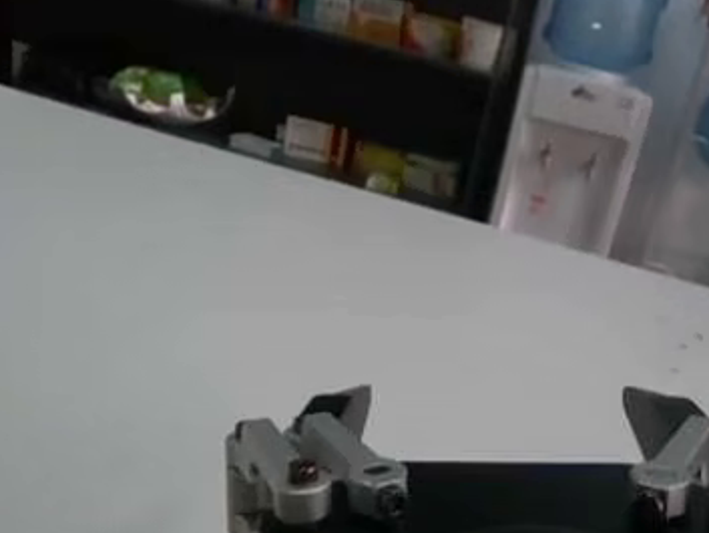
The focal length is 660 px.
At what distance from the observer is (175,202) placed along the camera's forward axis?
577 mm

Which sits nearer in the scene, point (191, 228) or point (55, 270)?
point (55, 270)

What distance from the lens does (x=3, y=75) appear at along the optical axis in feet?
6.48

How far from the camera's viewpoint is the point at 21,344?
0.36 metres

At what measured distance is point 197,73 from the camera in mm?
2161

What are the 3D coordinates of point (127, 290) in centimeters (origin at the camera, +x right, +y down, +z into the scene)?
(-13.5, 1.4, 43.1)

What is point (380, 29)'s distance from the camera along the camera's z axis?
1.80m

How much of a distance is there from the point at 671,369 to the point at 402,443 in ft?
0.72

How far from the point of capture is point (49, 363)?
353 millimetres

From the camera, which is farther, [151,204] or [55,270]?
[151,204]

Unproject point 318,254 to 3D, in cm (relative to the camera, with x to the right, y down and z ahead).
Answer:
(-2.6, -1.0, 52.0)

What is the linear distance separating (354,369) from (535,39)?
4.750ft

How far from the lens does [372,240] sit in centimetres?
56.3

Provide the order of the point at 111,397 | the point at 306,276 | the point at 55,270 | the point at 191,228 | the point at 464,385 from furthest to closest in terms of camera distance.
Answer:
1. the point at 191,228
2. the point at 306,276
3. the point at 55,270
4. the point at 464,385
5. the point at 111,397

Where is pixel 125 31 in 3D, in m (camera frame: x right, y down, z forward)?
(-0.714, -0.748, 2.209)

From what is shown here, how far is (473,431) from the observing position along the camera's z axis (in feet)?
1.12

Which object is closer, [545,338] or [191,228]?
[545,338]

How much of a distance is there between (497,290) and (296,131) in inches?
61.29

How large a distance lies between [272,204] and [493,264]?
0.672 ft

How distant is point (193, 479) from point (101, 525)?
38 millimetres

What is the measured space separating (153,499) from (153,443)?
0.03 meters

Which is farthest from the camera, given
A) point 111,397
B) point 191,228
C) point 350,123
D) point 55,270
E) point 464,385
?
point 350,123

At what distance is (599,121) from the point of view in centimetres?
140.8
